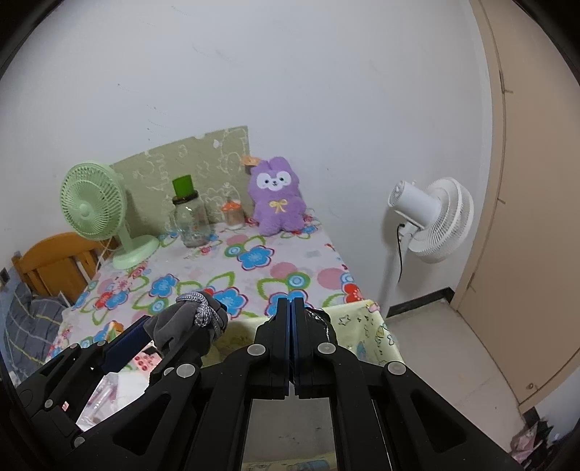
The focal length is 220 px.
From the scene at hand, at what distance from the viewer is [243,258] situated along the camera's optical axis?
49.0 cm

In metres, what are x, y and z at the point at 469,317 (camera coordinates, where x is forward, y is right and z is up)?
(0.922, 1.040, -0.394)

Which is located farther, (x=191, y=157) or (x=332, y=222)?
(x=332, y=222)

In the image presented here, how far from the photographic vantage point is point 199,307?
0.439 ft

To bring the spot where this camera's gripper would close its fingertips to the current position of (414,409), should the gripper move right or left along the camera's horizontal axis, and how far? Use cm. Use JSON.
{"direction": "right", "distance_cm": 3.5}

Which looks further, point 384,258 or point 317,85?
point 384,258

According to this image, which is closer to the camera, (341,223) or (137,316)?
(137,316)

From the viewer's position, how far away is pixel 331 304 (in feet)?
1.147

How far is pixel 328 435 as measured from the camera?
6.69 inches

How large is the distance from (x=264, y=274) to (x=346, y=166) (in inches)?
17.27

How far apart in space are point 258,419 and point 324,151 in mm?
655

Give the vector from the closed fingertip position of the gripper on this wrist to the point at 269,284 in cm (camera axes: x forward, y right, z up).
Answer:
(27.8, -3.6, -3.1)

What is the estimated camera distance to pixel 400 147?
2.072 feet

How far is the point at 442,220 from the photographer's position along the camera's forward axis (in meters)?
0.525

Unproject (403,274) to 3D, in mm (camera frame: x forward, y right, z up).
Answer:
(950, 541, -121)

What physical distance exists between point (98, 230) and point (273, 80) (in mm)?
608

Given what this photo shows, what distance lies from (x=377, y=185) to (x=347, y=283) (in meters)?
0.459

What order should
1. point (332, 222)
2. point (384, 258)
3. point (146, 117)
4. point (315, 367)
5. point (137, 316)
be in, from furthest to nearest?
point (384, 258) → point (332, 222) → point (146, 117) → point (137, 316) → point (315, 367)

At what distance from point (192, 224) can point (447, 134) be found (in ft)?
3.041

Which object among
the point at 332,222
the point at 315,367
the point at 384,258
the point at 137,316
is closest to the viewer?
the point at 315,367

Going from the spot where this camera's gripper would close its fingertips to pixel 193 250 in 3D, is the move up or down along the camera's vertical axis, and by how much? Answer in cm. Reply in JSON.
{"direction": "up", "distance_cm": 3.0}

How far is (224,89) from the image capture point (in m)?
0.482

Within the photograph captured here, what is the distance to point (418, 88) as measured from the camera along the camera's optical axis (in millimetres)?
516

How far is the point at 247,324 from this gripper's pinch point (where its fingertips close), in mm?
107

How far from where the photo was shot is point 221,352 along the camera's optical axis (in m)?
0.232

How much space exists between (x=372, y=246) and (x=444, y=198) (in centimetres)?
34.9

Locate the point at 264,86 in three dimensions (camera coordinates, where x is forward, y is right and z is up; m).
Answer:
(0.494, -0.064, 0.446)
